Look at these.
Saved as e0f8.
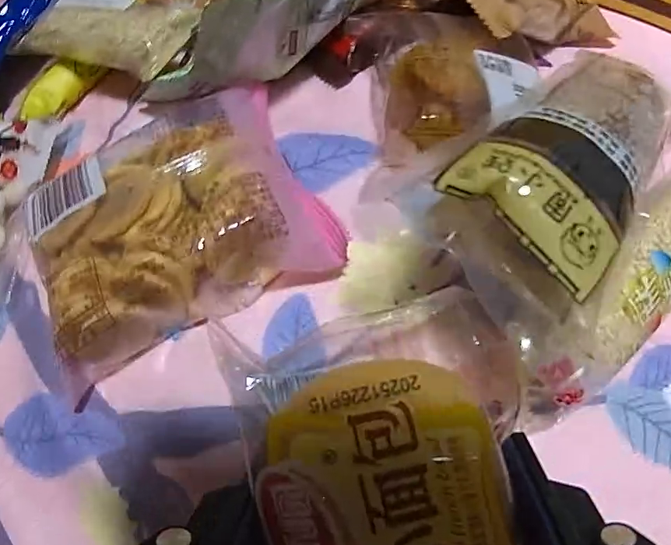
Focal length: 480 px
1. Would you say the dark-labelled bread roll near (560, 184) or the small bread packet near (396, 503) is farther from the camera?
dark-labelled bread roll
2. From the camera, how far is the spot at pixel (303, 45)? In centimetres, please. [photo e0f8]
16.8
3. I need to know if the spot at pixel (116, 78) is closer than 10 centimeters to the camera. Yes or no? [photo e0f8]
No
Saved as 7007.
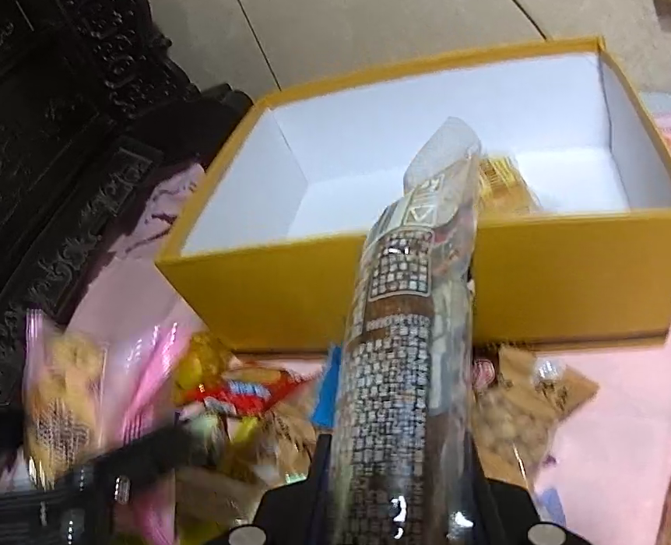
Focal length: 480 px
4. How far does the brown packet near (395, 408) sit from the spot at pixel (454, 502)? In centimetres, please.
2.3
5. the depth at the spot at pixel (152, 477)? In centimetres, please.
14.2
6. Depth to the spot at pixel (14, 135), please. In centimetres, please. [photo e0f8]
16.8
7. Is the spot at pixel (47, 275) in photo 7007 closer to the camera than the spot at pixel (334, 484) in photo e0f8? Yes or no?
No
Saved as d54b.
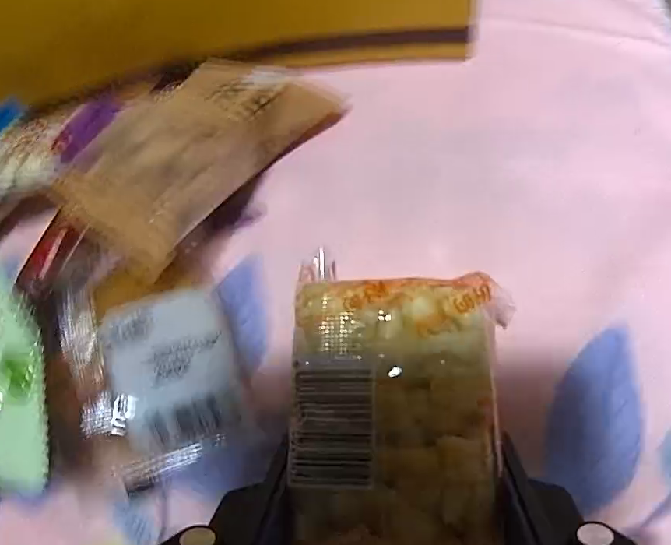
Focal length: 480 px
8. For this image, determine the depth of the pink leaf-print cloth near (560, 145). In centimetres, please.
15.8
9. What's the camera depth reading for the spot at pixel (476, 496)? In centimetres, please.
9.0
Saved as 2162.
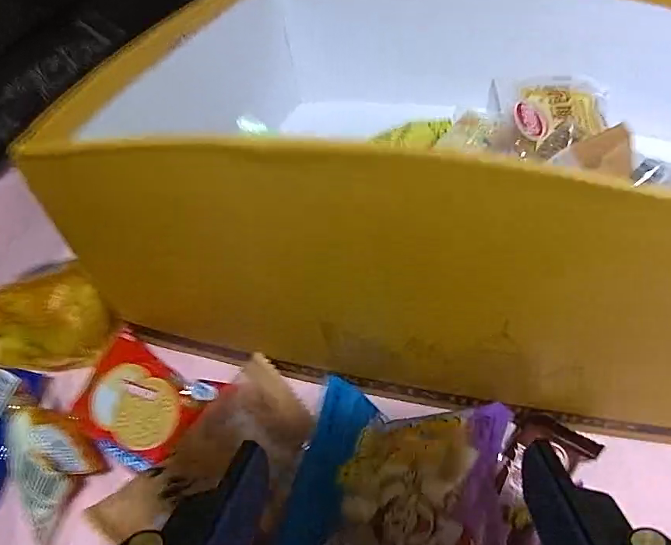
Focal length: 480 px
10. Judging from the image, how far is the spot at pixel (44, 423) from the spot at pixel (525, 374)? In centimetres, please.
18.7
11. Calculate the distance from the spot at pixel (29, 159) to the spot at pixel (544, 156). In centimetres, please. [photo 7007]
57.8
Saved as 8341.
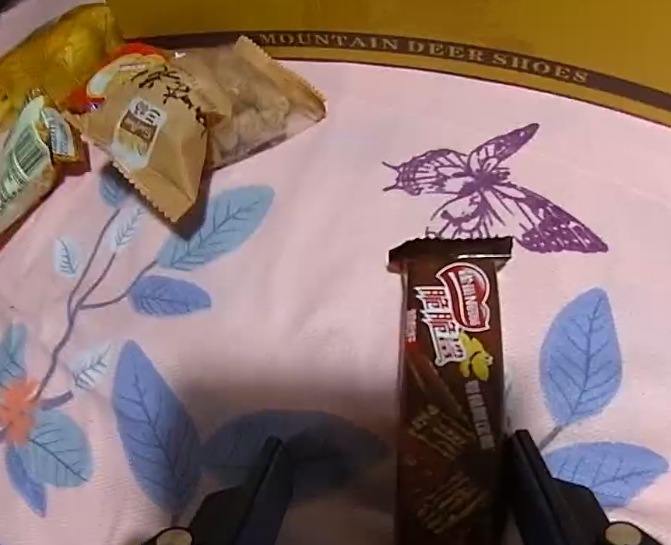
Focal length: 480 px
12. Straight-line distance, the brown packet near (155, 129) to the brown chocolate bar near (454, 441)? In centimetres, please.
13.5
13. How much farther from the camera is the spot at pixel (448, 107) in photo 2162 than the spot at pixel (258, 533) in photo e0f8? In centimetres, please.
24.0
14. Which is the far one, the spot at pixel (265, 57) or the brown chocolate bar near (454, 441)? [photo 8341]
spot at pixel (265, 57)
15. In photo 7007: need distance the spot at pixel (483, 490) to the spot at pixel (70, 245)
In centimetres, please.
55.8
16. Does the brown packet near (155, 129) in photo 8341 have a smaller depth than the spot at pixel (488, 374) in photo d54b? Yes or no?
No
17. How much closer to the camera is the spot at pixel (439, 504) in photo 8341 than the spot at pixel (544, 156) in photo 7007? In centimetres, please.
32.0
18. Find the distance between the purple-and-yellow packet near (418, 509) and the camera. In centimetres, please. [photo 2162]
12.9
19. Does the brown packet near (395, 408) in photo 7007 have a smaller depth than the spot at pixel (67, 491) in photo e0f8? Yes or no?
Yes
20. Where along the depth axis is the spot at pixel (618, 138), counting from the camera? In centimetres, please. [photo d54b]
15.6
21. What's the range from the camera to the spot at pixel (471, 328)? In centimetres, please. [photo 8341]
11.9
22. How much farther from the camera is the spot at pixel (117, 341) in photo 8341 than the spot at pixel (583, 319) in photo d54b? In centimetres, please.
2.3
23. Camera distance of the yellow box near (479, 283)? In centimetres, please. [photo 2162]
11.7
